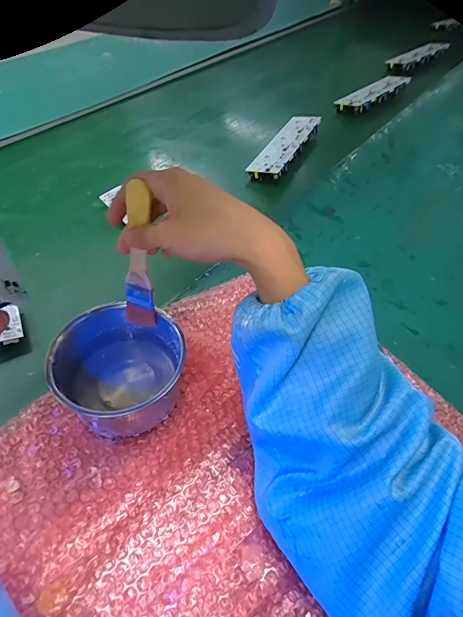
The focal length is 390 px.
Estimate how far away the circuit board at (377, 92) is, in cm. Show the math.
Opposite edges: (338, 111), (410, 77)
True span ≈ 18.6 cm
Apparent span = sqrt((410 - 338)^2 + (111 - 77)^2) = 80 px
Distance from the camera = focal length * true span / apparent span = 390 * 18.6 / 80 = 90.7 cm
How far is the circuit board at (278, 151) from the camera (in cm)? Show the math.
Opposite edges: (314, 116), (257, 179)
True span ≈ 16.4 cm
Apparent span = sqrt((314 - 257)^2 + (179 - 116)^2) = 85 px
Distance from the camera = focal length * true span / apparent span = 390 * 16.4 / 85 = 75.2 cm
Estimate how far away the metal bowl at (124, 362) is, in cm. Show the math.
Opposite edges: (46, 363), (185, 363)
True span ≈ 13.5 cm
Apparent span = 185 - 46 = 139 px
Distance from the camera = focal length * true span / apparent span = 390 * 13.5 / 139 = 37.9 cm
